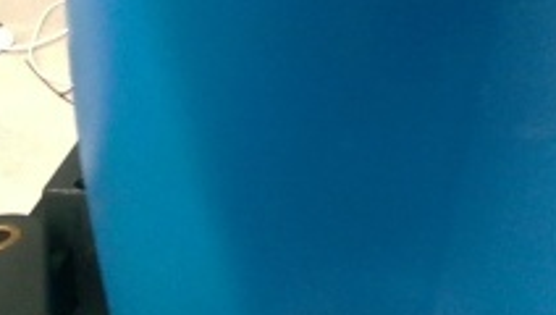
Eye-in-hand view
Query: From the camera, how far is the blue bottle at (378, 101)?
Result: I'd say 4.6 cm.
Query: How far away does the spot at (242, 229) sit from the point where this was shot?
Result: It's 5.4 cm away.
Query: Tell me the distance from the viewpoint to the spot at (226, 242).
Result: About 5.5 cm.
